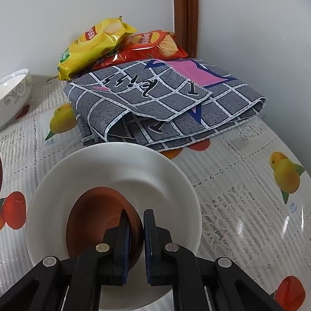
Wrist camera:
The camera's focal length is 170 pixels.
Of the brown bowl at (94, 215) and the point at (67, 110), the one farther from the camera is the point at (67, 110).
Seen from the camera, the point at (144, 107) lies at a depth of 0.204 metres.
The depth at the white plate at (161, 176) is 0.130 metres.
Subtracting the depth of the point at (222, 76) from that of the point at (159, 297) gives -0.188 metres.
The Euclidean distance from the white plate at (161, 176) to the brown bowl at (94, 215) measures 0.060 metres.
